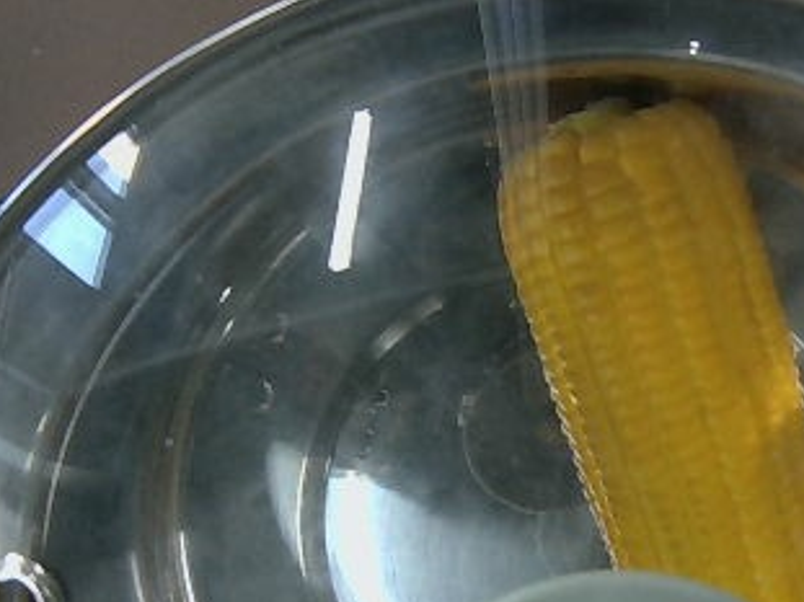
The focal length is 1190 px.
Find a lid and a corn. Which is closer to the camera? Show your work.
Lid: at (218, 437), depth ≈ 26.0 cm
Corn: at (632, 236), depth ≈ 21.6 cm
Depths: 21.6 < 26.0
Answer: corn
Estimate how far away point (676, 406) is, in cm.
22.3
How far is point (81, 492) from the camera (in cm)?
22.9
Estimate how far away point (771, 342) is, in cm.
22.7
